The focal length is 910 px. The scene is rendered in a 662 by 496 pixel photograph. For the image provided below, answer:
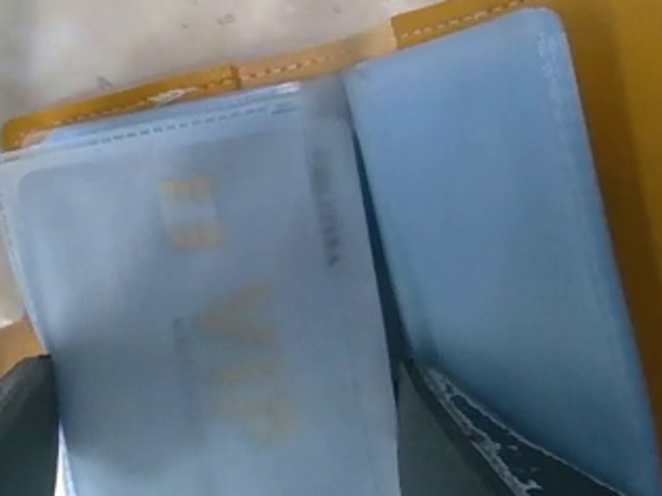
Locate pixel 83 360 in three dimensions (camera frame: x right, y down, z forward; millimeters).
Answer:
(-40, 18, 143)

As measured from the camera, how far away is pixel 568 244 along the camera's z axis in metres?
0.11

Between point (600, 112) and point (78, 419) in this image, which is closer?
point (600, 112)

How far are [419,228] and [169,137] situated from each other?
0.135ft

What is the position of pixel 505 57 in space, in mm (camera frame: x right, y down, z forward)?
(21, -23, 114)

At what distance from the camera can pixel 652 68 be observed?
10.8cm

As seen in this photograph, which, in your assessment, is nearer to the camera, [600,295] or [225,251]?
[600,295]

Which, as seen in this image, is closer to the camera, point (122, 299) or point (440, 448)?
point (440, 448)

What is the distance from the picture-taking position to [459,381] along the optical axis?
0.437 ft

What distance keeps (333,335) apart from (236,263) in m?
0.02

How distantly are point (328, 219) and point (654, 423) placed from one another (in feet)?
0.18

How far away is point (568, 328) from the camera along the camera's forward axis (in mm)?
117

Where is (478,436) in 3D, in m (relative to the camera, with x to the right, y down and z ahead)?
(0.017, 0.022, 0.108)

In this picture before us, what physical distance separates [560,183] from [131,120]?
2.62 inches

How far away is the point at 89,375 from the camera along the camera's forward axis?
143mm

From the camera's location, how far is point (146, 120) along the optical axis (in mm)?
140

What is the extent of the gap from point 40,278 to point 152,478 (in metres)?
0.04

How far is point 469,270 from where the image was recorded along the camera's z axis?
127 mm

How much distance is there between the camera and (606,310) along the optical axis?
0.372 feet

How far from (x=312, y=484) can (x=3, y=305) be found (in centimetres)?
8.9

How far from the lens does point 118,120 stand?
14.2cm
